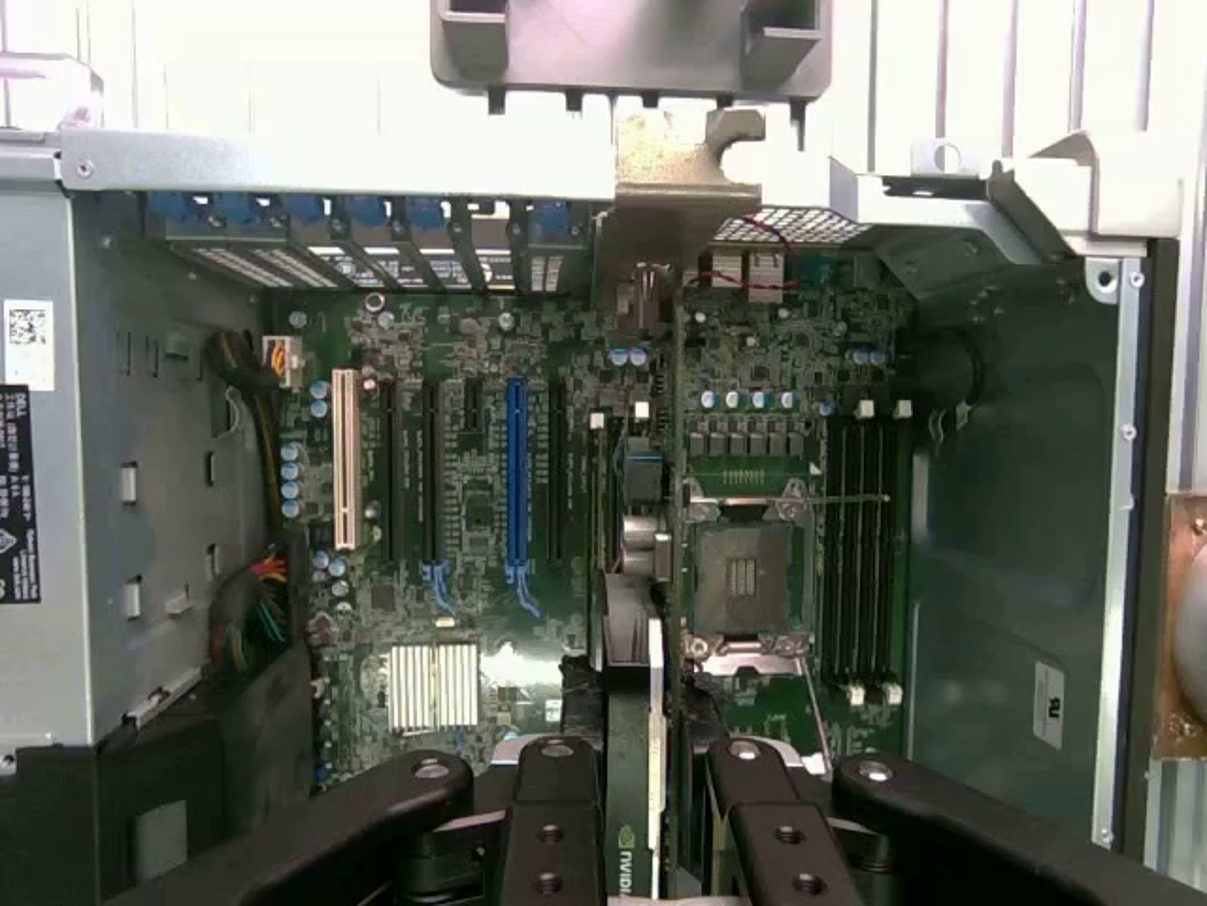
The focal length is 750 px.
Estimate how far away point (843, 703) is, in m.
0.386
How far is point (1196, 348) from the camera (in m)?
0.426
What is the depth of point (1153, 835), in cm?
44.4
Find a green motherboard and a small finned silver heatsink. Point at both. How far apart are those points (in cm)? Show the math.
Green motherboard: pixel (474, 587), depth ≈ 37.4 cm
Small finned silver heatsink: pixel (436, 686), depth ≈ 37.2 cm
Offset across the image ≈ 5.3 cm
Depth offset = 37.4 - 37.2 = 0.2 cm
Straight-line distance = sqrt(offset across the image^2 + depth offset^2) = sqrt(5.3^2 + 0.2^2) = 5.3 cm
